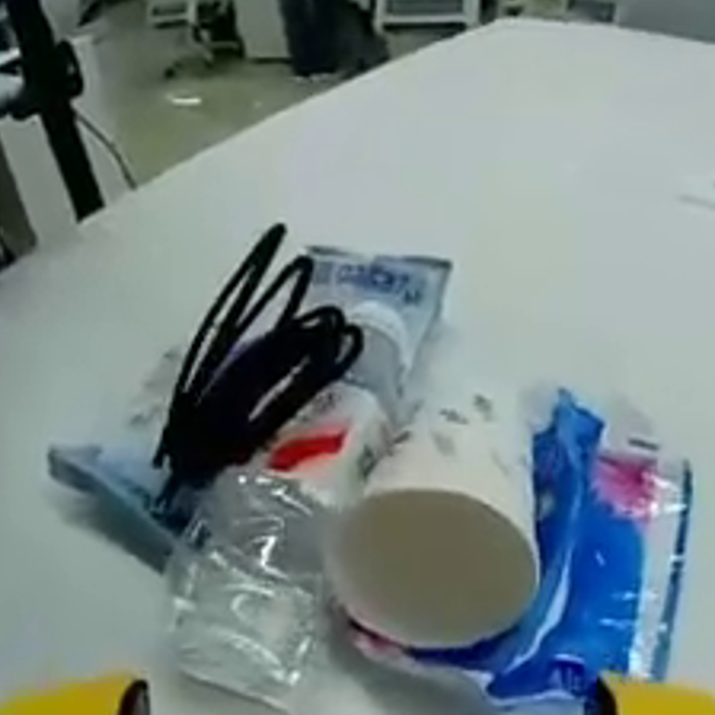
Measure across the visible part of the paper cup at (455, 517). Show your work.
Real size ≈ 6.1 cm
Endpoints: (333, 527), (533, 511)
Apparent size = √((533 − 333)² + (527 − 511)²) = 201 px
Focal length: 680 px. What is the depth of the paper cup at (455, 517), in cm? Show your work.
Depth = focal length × real size / apparent size = 680 × 6.1 / 201 = 20.6 cm
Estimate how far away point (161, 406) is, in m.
0.337
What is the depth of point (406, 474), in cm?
19.7
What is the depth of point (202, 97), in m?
3.533
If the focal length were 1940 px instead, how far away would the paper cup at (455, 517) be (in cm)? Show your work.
Depth = focal length × real size / apparent size = 1940 × 6.1 / 201 = 58.9 cm
